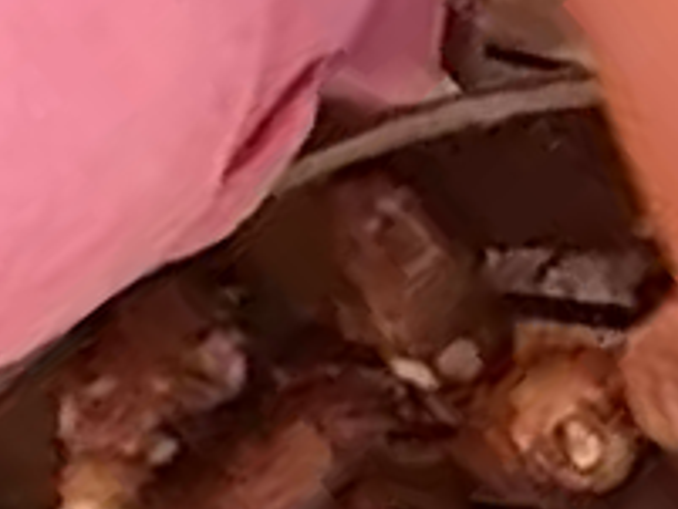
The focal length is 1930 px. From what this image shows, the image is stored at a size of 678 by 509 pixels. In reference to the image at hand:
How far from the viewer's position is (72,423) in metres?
0.557

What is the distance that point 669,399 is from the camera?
18.22 inches

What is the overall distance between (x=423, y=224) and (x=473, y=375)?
44mm

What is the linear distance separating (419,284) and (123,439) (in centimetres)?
9.1

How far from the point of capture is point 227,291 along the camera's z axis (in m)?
0.545

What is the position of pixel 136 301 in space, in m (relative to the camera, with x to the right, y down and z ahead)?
(-0.055, 0.013, 0.534)

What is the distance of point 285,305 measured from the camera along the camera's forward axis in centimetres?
55.1

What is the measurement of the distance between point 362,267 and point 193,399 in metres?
0.057

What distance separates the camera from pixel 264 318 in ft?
1.811

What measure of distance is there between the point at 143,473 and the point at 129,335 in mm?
38

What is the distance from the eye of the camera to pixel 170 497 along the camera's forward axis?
1.732 feet

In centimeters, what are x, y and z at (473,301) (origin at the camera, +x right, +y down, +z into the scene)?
(3.7, 1.3, 52.4)

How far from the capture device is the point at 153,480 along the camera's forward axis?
1.741 ft

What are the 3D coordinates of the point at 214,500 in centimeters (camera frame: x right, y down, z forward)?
(-3.3, 6.6, 52.4)

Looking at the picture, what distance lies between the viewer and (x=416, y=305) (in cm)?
52.4

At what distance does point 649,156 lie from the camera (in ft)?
1.369

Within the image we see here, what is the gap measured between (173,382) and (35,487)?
0.230ft

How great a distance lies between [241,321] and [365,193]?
50mm
